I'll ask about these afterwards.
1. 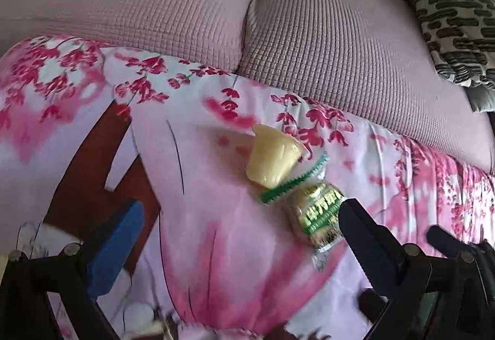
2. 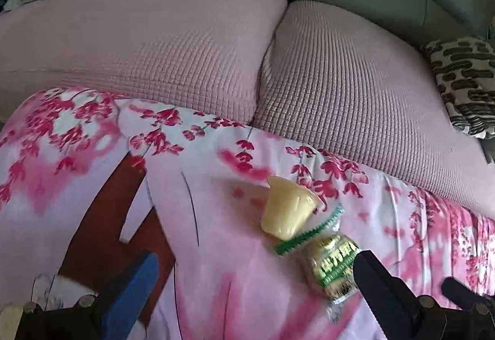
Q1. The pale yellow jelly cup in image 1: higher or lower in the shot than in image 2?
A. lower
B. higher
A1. B. higher

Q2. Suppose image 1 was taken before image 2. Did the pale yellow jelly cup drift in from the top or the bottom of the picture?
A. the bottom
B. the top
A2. B. the top

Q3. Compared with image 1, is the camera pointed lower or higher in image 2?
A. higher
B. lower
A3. A. higher

